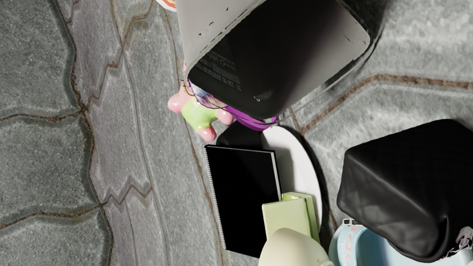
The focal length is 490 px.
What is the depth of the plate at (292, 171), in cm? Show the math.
Endpoints: (286, 128), (320, 230)
Actual size ≈ 18.2 cm
Size in pixels = √((320 - 286)² + (230 - 128)²) = 108 px
Distance from the camera = focal length × actual size / size in pixels = 490 × 18.2 / 108 = 82.6 cm
